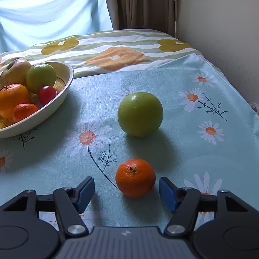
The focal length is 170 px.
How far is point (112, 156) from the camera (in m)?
0.187
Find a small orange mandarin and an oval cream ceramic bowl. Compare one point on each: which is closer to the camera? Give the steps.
Small orange mandarin: pixel (135, 177), depth ≈ 14.0 cm
Oval cream ceramic bowl: pixel (55, 102), depth ≈ 20.8 cm
Comparison: 14.0 < 20.8
Closer to the camera: small orange mandarin
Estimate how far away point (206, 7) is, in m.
0.704
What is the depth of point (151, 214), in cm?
14.4
